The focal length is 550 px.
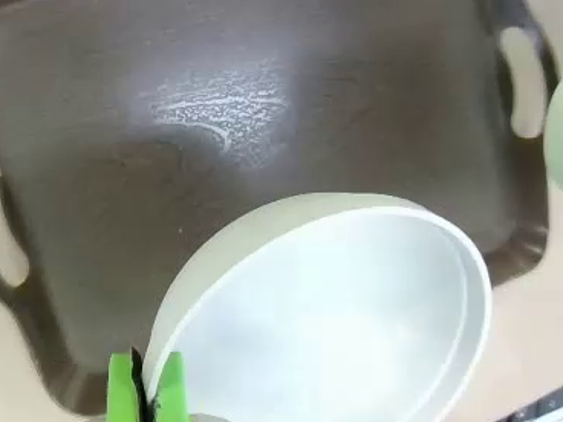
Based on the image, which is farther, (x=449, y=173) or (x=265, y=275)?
(x=449, y=173)

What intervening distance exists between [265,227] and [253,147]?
211 millimetres

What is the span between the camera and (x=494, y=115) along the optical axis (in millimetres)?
400

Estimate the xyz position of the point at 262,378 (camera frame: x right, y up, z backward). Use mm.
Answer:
(-5, -55, -178)

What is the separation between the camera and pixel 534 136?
1.360 feet

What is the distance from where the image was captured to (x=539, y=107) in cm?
41.6

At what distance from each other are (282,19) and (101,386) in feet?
0.883

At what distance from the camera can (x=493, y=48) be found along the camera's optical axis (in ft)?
1.274

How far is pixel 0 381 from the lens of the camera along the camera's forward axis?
341mm

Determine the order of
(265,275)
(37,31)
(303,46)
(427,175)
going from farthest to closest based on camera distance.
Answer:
(427,175)
(303,46)
(37,31)
(265,275)

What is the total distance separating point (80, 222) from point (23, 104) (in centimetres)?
8.2

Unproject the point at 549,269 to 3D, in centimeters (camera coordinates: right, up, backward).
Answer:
(24.2, -5.0, -45.9)

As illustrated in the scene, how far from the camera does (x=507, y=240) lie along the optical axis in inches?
16.94

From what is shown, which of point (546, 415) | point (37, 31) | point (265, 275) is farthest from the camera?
point (546, 415)

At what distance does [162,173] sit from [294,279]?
191mm

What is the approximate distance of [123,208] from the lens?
336mm

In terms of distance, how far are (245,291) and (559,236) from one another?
0.387 meters

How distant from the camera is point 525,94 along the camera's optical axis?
409mm

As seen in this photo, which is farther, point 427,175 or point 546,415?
point 546,415

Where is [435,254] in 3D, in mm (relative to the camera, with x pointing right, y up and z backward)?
(48, -13, -169)

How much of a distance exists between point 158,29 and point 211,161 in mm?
88

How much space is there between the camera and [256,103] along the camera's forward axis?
1.132ft

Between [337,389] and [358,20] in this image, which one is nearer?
[337,389]
